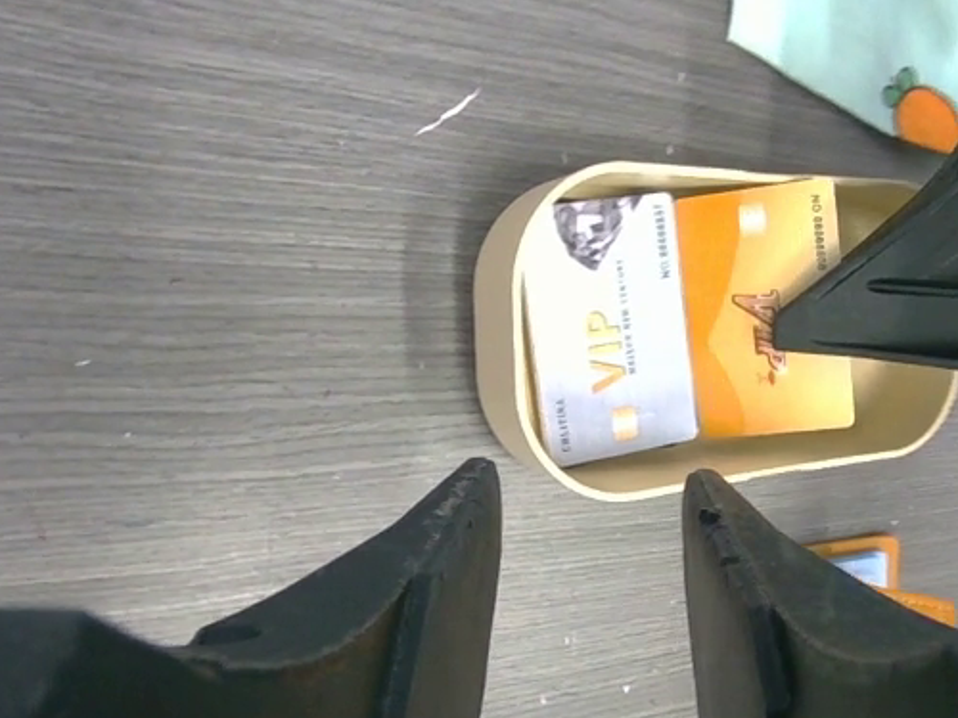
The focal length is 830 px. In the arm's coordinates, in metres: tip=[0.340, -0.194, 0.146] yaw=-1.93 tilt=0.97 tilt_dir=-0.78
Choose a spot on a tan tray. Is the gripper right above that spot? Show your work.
Tan tray: at (903, 393)
Going straight down, the gripper lands at: (385, 434)
Error right in the image ≈ 0.194 m
Error up in the image ≈ 0.010 m
Image right, in the arm's axes = (cos(yaw), sin(yaw)) = (cos(-1.93), sin(-1.93)) = (-0.352, -0.936)
Image up, in the arm's axes = (-sin(yaw), cos(yaw)) = (0.936, -0.352)
Move = error right × image right + error up × image up = 0.194 × (-0.352, -0.936) + 0.010 × (0.936, -0.352) = (-0.059, -0.185) m
Goal = tip + move = (0.340, -0.194) + (-0.059, -0.185) = (0.281, -0.379) m
Distance to move = √((-0.059)² + (-0.185)²) = 0.194 m
Lined up (within 0.02 m)? 0.194 ≥ 0.02, so no
